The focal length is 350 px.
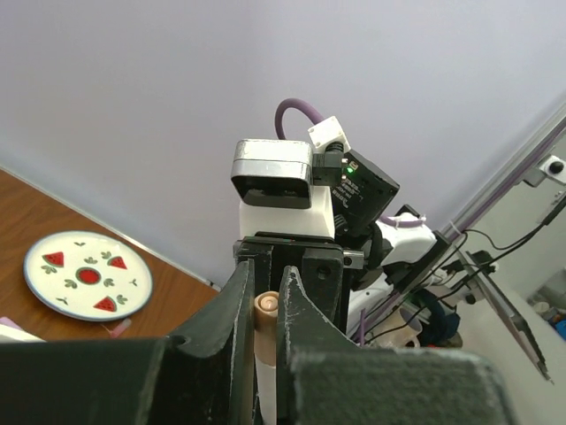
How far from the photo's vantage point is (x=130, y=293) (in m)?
0.621

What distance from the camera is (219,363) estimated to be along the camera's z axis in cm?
6.3

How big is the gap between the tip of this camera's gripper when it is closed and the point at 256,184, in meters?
0.054

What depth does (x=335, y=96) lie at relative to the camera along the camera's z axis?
2.170 feet

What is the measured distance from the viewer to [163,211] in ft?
2.562

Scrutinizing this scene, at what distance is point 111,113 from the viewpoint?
2.291 ft

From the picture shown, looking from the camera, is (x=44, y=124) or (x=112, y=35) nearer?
(x=112, y=35)

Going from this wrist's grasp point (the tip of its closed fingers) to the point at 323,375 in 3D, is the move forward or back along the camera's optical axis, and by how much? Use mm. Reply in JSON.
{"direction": "back", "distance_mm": 111}

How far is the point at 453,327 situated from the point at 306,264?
1.394 m

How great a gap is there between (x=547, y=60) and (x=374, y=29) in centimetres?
31.8

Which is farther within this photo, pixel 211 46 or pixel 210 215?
pixel 210 215

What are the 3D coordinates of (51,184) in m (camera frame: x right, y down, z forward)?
(-0.532, -0.069, 0.766)

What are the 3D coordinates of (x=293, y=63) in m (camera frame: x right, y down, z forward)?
(0.008, -0.284, 0.641)

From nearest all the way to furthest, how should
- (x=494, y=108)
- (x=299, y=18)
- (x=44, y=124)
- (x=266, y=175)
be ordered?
(x=266, y=175) → (x=299, y=18) → (x=494, y=108) → (x=44, y=124)

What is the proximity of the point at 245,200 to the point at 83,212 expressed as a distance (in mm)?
718

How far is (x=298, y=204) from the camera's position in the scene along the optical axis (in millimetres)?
200

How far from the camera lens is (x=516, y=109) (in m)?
0.652

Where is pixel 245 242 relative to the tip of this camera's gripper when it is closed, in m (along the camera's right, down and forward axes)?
(-0.017, -0.009, 0.054)

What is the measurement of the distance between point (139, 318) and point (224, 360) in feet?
1.997

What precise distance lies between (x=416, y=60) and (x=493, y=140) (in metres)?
0.224

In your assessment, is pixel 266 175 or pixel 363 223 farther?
pixel 363 223

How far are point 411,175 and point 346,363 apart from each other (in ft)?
2.415

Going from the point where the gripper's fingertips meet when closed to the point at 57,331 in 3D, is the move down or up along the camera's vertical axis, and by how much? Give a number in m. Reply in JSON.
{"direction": "down", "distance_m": 0.145}

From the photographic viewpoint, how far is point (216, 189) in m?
0.753

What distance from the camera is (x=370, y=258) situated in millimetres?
330

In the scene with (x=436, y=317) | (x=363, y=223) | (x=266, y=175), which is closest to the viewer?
(x=266, y=175)

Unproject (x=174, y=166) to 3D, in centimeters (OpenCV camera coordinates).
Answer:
(-24.4, -10.4, 73.8)
